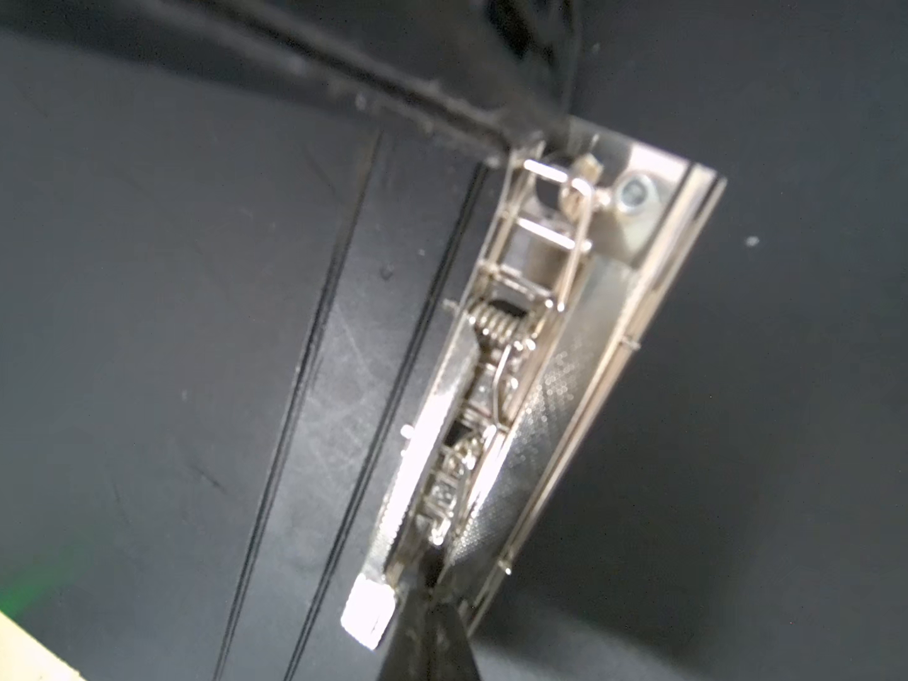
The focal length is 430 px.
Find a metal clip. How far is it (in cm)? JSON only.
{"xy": [598, 222], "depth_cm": 7.5}
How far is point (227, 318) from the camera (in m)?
0.096
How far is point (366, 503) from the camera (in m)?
0.105
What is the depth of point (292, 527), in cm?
11.2
